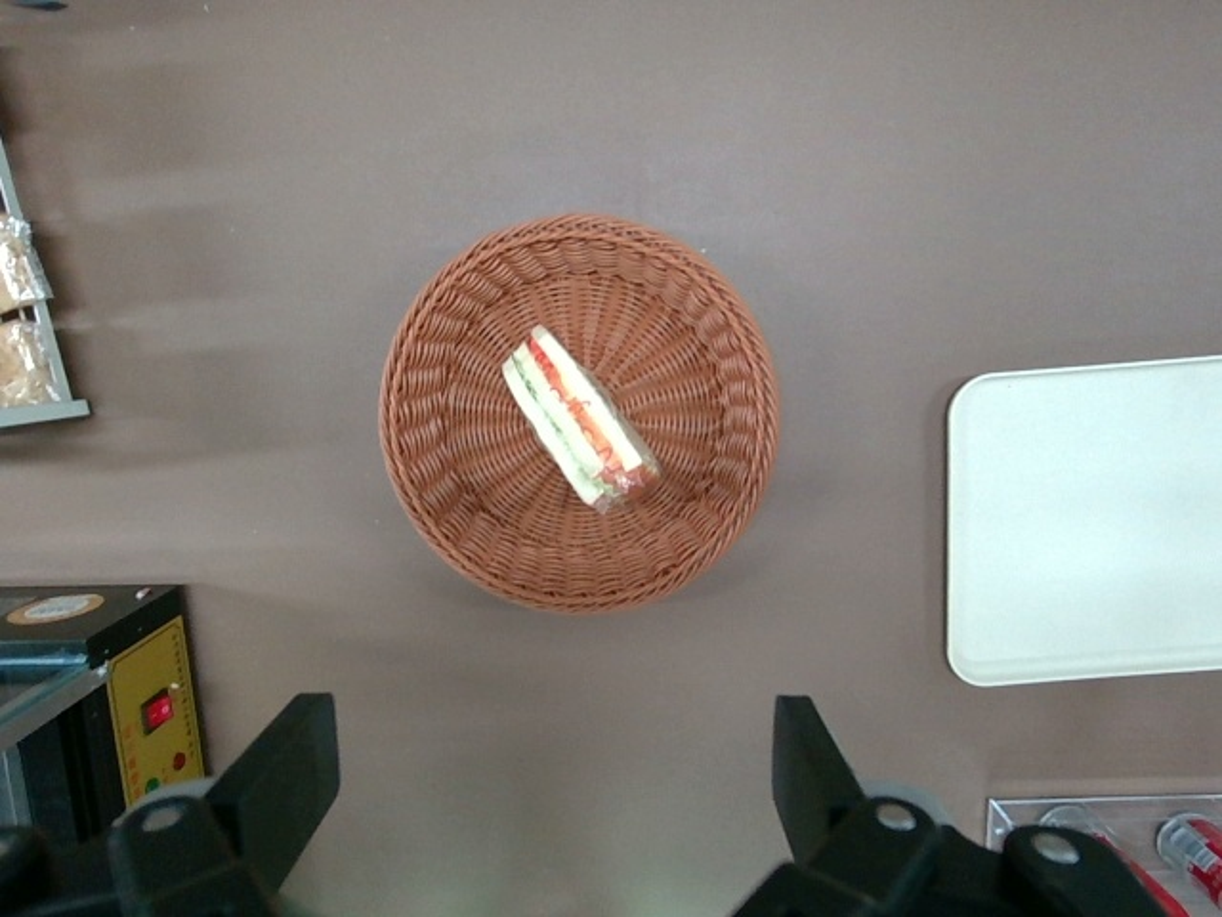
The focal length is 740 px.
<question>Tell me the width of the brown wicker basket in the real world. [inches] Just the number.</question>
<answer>11.4</answer>
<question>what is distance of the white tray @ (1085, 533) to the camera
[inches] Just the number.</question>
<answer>24.0</answer>
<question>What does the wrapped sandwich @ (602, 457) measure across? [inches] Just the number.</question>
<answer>2.1</answer>
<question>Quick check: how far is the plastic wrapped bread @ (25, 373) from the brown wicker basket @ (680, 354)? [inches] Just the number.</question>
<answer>19.9</answer>
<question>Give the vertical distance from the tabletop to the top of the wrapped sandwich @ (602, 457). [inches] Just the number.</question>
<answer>5.1</answer>
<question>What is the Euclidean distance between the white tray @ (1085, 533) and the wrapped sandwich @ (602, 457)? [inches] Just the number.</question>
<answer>16.7</answer>
